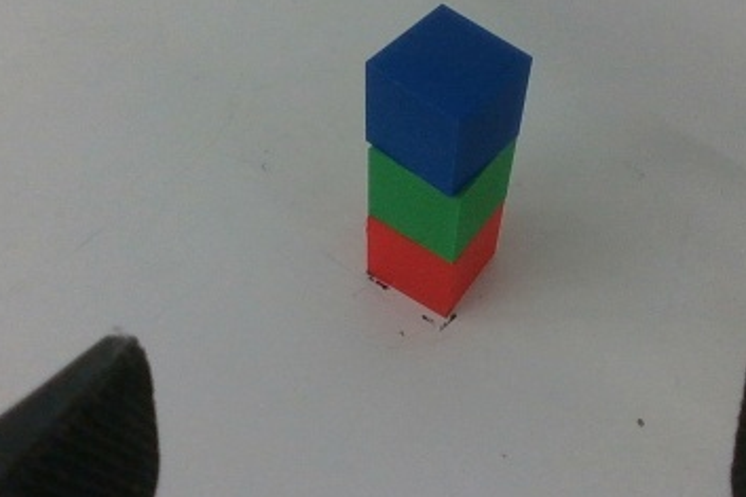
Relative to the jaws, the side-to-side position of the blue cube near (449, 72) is 1.6 centimeters to the right.
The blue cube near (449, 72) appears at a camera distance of 38.7 centimeters.
